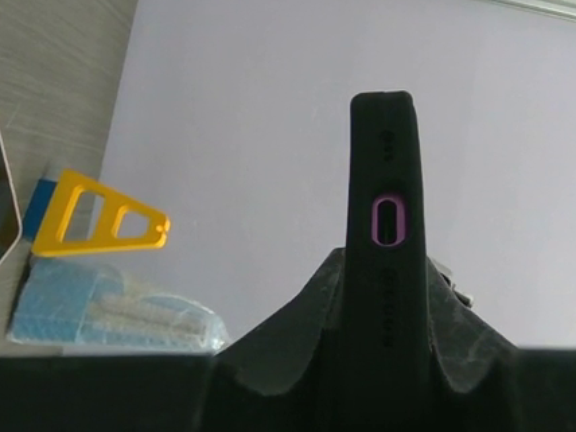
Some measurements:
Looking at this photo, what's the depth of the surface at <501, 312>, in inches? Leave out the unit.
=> 33.5
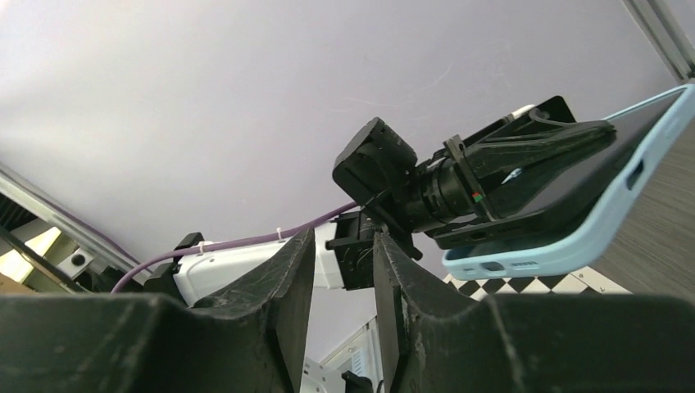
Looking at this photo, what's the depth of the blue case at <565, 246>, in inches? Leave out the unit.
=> 4.6
